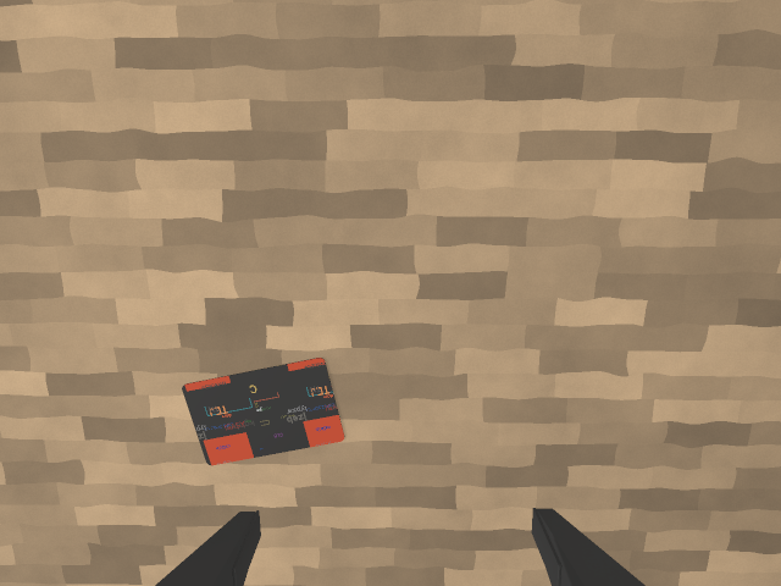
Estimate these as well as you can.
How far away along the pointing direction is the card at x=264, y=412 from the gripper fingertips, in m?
Something like 0.120 m.
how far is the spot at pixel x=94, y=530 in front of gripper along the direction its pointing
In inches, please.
4.9 in or so.
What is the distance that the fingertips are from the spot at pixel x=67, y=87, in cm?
My estimate: 25.9 cm.
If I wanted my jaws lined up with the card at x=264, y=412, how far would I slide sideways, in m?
Maybe 0.076 m to the left.
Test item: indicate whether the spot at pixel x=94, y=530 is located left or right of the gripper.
Easy: left.
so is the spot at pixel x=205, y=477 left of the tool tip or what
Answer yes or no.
yes
